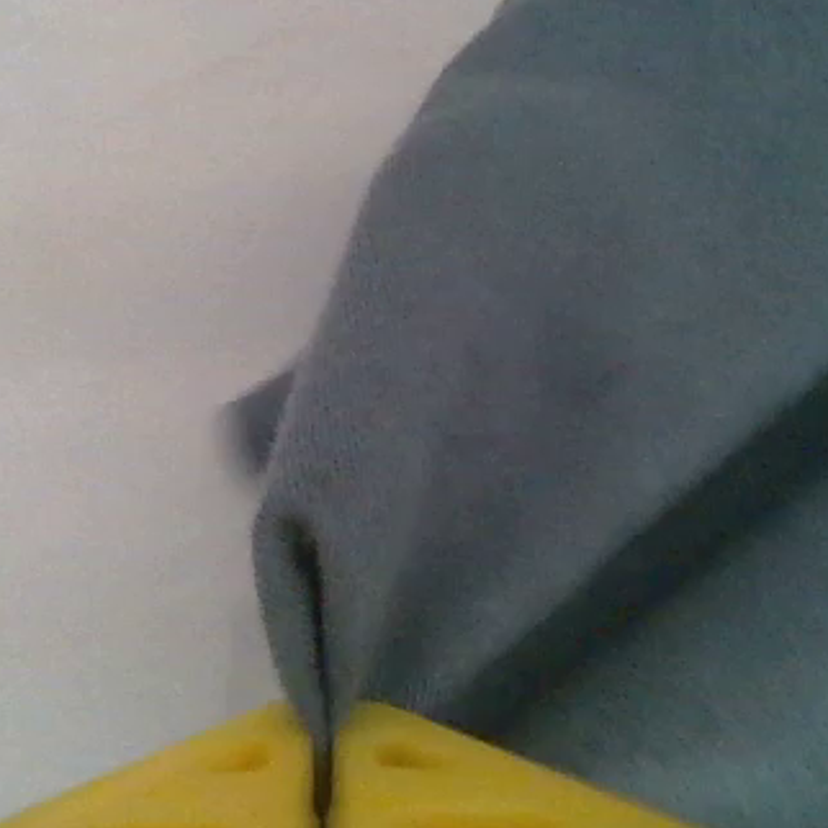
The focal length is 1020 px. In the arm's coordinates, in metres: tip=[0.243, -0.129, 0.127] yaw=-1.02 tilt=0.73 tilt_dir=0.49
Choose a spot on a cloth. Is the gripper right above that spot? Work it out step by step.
Cloth: at (695, 438)
Where the gripper would land: (300, 708)
Error right in the image ~ 0.070 m
Error up in the image ~ 0.046 m
Image right, in the arm's axes = (cos(yaw), sin(yaw)) = (cos(-1.02), sin(-1.02)) = (0.523, -0.852)
Image up, in the arm's axes = (-sin(yaw), cos(yaw)) = (0.852, 0.523)
Move = error right * image right + error up * image up = 0.070 * (0.523, -0.852) + 0.046 * (0.852, 0.523) = (0.076, -0.036) m
New position = tip + move = (0.243, -0.129) + (0.076, -0.036) = (0.319, -0.165) m
Length of the move = sqrt(0.076**2 + (-0.036)**2) = 0.084 m
Lined up (within 0.02 m)? 0.084 >= 0.02, so no
